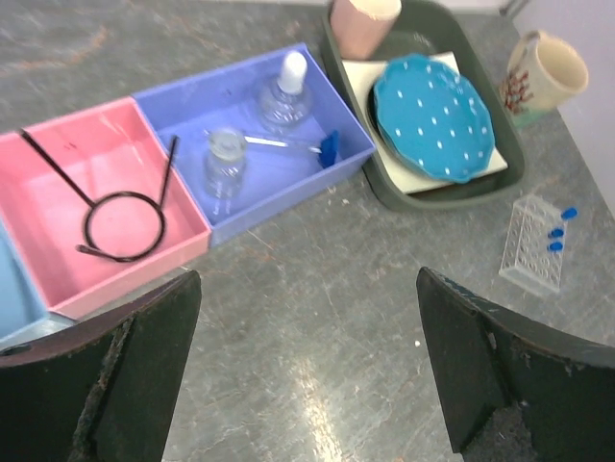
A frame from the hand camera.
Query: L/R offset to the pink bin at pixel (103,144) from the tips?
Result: 23.2 centimeters left
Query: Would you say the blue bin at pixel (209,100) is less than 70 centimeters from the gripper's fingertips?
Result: yes
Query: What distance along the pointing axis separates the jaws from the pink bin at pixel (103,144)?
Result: 26.1 centimeters
